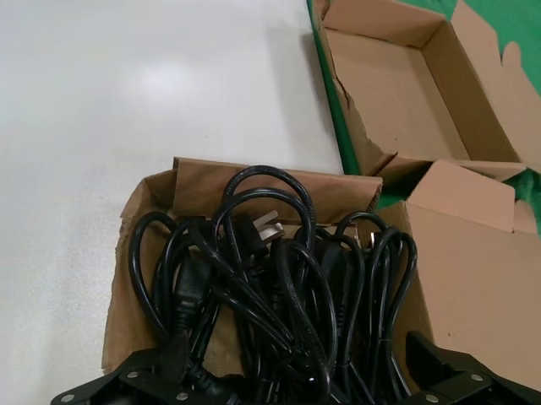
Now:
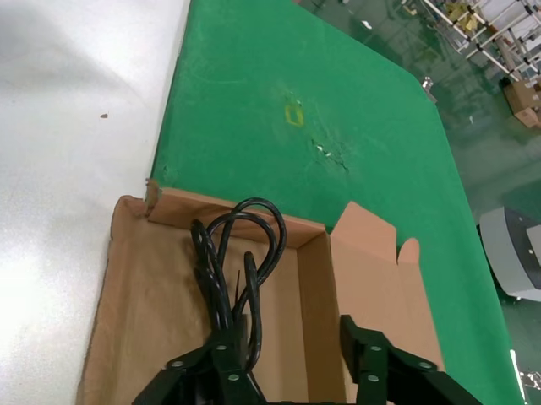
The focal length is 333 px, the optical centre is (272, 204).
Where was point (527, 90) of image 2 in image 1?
out of view
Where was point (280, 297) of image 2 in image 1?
[419, 76]
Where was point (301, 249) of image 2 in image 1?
[425, 46]
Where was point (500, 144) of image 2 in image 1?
out of view
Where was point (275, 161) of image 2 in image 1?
out of view
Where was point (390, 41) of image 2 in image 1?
out of view
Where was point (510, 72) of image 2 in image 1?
out of view
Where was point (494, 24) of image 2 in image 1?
out of view
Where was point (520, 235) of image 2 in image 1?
out of view
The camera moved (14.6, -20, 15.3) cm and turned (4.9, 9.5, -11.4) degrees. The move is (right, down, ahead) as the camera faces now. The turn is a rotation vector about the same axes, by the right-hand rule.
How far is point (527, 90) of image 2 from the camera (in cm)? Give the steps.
Match in image 1: out of view, so can't triangulate
Estimated depth ≈ 401.7 cm
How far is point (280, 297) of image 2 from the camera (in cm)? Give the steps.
Match in image 1: (419, 76)
Lens distortion: small
Without the rotation = (419, 76) rotated by (-4.9, -9.5, 11.4) degrees = (372, 138)
Parallax in y = 138 - 297 = -159 px
Pixels from centre = 138 - 204 = -66 px
Depth = (focal length · move down - pixels from centre · move ahead) / parallax = (333 · (-20) - (-66) · 15.3) / (-159) = (-6660 - (-1009.8)) / (-159) = -5650.2 / (-159) = 35.5 cm
